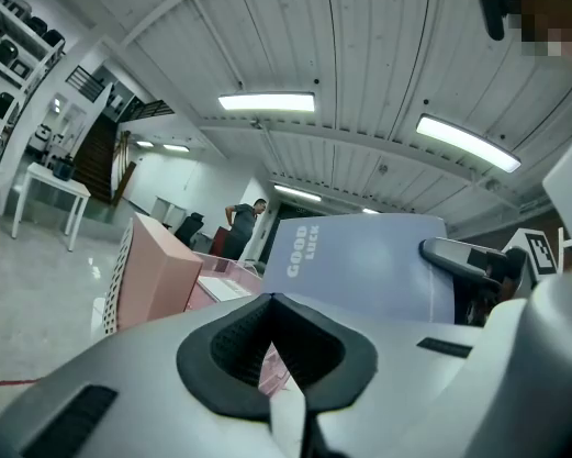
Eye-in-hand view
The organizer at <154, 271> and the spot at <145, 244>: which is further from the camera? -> spot at <145, 244>
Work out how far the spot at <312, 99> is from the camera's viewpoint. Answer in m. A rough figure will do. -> 1.3
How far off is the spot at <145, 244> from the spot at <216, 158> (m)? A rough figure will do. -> 4.4
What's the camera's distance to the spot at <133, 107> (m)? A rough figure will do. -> 3.8
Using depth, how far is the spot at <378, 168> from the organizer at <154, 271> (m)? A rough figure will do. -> 3.1
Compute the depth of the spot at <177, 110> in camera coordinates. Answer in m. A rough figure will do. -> 2.2
